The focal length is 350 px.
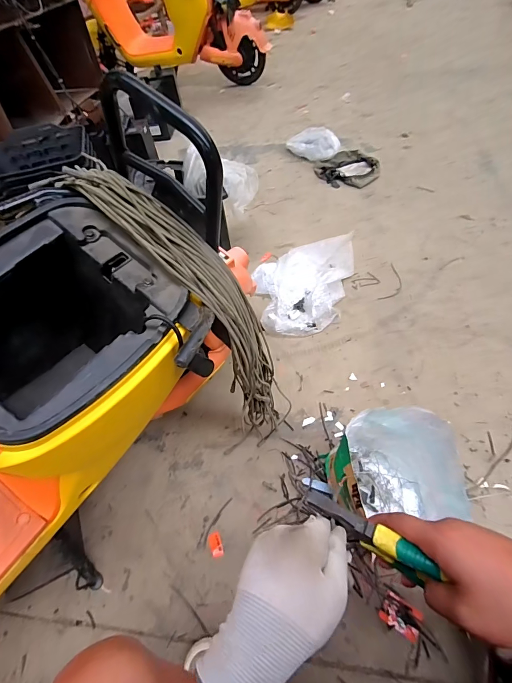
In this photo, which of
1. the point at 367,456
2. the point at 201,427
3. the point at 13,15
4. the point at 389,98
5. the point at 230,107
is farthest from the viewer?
the point at 230,107

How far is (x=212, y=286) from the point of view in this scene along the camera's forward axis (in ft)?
1.532

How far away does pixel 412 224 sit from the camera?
53.73 inches

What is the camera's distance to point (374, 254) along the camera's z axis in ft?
4.179

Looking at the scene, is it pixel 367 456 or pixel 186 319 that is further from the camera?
pixel 367 456

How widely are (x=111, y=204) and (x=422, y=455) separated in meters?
0.716

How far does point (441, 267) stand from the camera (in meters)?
1.198

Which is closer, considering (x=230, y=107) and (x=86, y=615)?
(x=86, y=615)

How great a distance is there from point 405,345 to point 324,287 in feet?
1.016

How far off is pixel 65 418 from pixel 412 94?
2.302 metres

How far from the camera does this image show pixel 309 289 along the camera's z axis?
3.838ft

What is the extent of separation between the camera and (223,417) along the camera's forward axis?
942 mm

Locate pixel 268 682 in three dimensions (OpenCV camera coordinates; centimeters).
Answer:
(0.8, 23.3, 23.8)

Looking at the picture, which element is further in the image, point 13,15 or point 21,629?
point 13,15

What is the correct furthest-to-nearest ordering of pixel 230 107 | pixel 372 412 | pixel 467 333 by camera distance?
1. pixel 230 107
2. pixel 467 333
3. pixel 372 412

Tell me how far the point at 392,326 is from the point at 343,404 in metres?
0.321

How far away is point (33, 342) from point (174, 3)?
253.2 centimetres

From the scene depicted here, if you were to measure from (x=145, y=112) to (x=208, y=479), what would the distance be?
6.611 ft

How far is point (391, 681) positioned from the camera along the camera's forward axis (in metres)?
0.605

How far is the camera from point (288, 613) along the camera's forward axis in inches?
10.18

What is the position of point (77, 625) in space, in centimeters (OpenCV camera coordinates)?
(-35.3, 56.1, 68.7)

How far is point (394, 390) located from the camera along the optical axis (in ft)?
3.068

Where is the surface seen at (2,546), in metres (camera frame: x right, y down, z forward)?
(-0.421, 0.339, 0.577)
